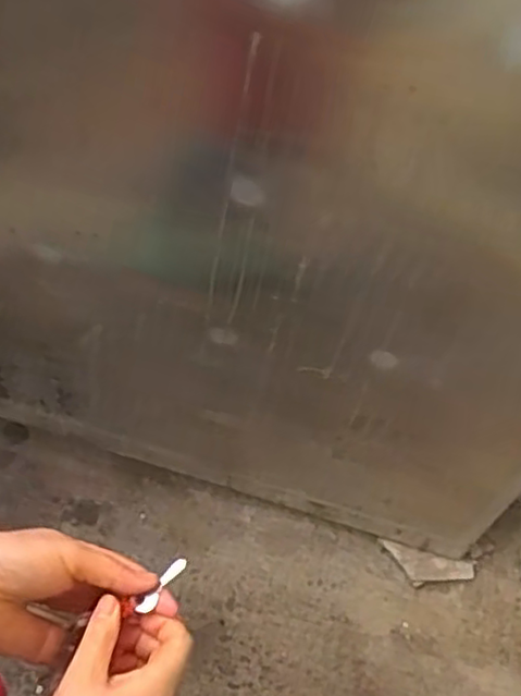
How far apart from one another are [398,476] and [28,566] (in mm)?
785

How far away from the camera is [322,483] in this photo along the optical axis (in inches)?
46.29

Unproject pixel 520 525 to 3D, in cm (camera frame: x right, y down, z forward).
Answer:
(47.2, 32.2, 128.7)

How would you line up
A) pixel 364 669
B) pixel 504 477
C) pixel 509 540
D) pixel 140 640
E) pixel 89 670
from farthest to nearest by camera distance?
pixel 509 540
pixel 364 669
pixel 504 477
pixel 140 640
pixel 89 670

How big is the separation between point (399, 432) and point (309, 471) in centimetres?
20.2

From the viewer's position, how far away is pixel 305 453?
112.0 centimetres

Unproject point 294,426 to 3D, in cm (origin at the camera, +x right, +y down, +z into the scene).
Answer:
(5.1, 11.7, 107.6)

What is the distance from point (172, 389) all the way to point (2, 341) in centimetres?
26.7

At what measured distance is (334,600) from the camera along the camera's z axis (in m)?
1.22

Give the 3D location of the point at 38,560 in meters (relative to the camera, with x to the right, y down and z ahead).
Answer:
(-0.119, 0.114, 0.390)

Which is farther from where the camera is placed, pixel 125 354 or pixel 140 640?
pixel 125 354

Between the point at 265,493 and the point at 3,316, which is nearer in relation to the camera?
the point at 3,316

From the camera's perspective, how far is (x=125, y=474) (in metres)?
1.37

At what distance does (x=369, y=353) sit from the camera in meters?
0.91

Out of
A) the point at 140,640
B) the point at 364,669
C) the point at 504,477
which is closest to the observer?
the point at 140,640

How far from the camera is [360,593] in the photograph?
123.9 cm

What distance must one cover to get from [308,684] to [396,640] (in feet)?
0.55

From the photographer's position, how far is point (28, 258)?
0.95m

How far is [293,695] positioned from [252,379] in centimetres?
50.7

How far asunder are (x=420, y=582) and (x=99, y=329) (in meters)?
0.69

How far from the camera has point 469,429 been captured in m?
0.96

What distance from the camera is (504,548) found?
1.29 m
